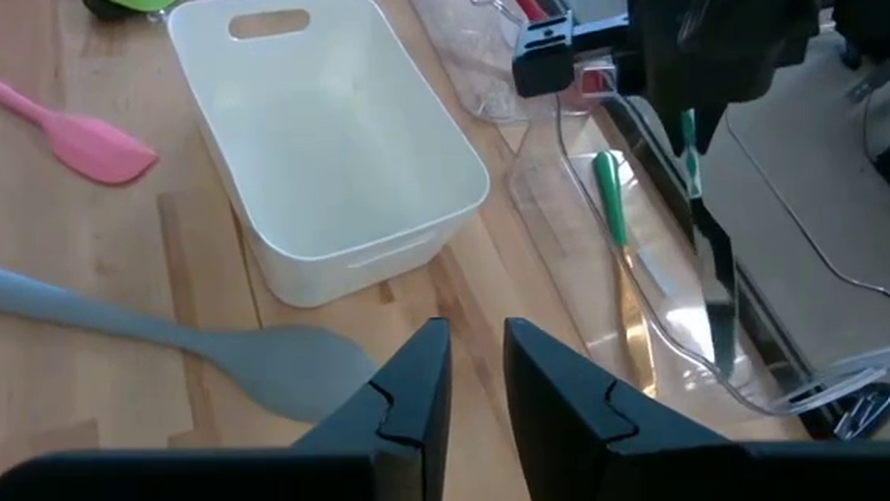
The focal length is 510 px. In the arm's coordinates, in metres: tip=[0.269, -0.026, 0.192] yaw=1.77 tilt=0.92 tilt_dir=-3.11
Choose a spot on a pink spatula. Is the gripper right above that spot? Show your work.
Pink spatula: at (95, 150)
Spot straight below the gripper: (378, 476)
Offset right in the image ≈ -0.198 m
Offset up in the image ≈ 0.186 m
Image right, in the arm's axes = (cos(yaw), sin(yaw)) = (cos(1.77), sin(1.77)) = (-0.198, 0.980)
Image up, in the arm's axes = (-sin(yaw), cos(yaw)) = (-0.980, -0.198)
Move = offset right × image right + offset up × image up = -0.198 × (-0.198, 0.980) + 0.186 × (-0.980, -0.198) = (-0.143, -0.231) m
Goal = tip + move = (0.269, -0.026) + (-0.143, -0.231) = (0.126, -0.257) m
Distance to move = √((-0.143)² + (-0.231)²) = 0.272 m
Lined up (within 0.02 m)? 0.272 ≥ 0.02, so no
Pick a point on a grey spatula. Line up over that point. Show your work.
Grey spatula: at (301, 367)
Spot straight below the gripper: (378, 476)
Offset right in the image ≈ -0.050 m
Offset up in the image ≈ 0.057 m
Image right, in the arm's axes = (cos(yaw), sin(yaw)) = (cos(1.77), sin(1.77)) = (-0.198, 0.980)
Image up, in the arm's axes = (-sin(yaw), cos(yaw)) = (-0.980, -0.198)
Move = offset right × image right + offset up × image up = -0.050 × (-0.198, 0.980) + 0.057 × (-0.980, -0.198) = (-0.046, -0.060) m
Goal = tip + move = (0.269, -0.026) + (-0.046, -0.060) = (0.223, -0.086) m
Distance to move = √((-0.046)² + (-0.060)²) = 0.076 m
Already lined up (within 0.02 m)? 0.076 ≥ 0.02, so no
